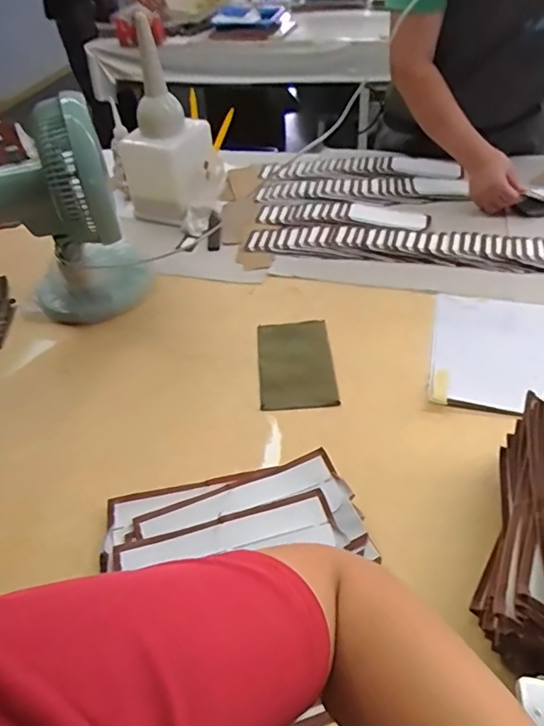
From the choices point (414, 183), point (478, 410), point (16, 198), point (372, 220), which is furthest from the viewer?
point (414, 183)

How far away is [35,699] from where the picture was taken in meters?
0.15

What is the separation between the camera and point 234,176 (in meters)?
1.30

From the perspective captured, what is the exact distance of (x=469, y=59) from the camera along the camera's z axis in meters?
1.08

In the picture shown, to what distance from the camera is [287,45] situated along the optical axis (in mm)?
2458

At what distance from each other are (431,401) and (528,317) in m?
0.25

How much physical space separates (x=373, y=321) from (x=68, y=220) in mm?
523

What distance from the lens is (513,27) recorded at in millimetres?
1017

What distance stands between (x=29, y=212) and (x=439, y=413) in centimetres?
71.3

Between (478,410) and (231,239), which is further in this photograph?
(231,239)

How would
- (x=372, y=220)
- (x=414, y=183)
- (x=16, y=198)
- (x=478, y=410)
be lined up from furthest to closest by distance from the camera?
1. (x=414, y=183)
2. (x=372, y=220)
3. (x=16, y=198)
4. (x=478, y=410)

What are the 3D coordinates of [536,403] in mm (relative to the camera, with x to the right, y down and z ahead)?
(270, 42, 535)

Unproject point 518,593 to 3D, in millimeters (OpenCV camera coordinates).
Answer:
(187, 175, 390)

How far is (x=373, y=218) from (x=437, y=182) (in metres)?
0.23

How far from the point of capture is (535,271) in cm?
92.7

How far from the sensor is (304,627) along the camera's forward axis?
24.0 centimetres

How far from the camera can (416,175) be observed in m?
1.21

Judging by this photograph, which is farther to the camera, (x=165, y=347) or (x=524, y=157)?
(x=524, y=157)

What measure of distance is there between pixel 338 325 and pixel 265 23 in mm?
2121

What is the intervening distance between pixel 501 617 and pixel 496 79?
1090 millimetres

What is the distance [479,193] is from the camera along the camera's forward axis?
41.56 inches

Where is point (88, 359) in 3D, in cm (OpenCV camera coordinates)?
(-31.7, -0.5, 89.4)

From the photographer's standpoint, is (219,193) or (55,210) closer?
(55,210)
